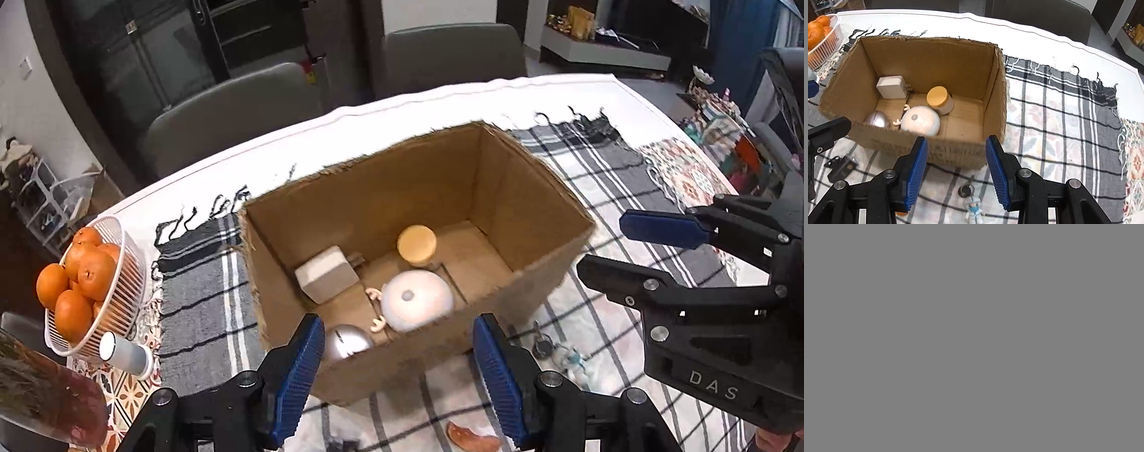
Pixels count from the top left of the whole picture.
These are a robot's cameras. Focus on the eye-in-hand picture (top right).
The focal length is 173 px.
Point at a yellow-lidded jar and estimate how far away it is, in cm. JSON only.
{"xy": [939, 99], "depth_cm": 29.9}
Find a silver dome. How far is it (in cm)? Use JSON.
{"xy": [877, 120], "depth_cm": 28.5}
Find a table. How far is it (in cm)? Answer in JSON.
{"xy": [1079, 49], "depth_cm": 47.4}
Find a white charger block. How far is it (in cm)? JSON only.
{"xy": [891, 87], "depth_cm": 31.5}
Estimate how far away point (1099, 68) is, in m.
0.428
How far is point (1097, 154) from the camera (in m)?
0.278
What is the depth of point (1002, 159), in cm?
8.3
